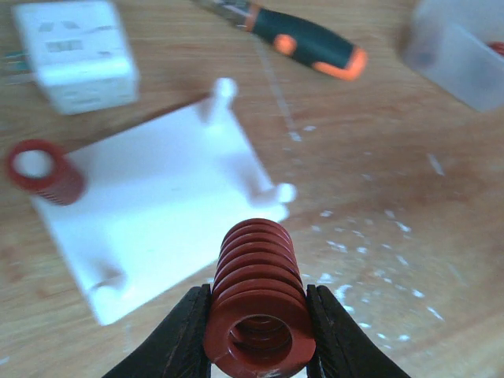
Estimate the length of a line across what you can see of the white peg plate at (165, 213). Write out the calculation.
True size ≈ 16.2 cm
Opposite edges: (61, 255), (251, 146)
Apparent size = sqrt((251 - 61)^2 + (255 - 146)^2) = 219 px
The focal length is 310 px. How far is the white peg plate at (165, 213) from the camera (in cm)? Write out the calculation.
Distance from the camera = focal length * true size / apparent size = 310 * 16.2 / 219 = 22.9 cm
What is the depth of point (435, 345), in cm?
29.7
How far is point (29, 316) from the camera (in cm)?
20.5
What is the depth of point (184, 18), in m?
0.285
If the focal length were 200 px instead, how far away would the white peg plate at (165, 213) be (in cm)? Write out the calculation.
Distance from the camera = focal length * true size / apparent size = 200 * 16.2 / 219 = 14.8 cm
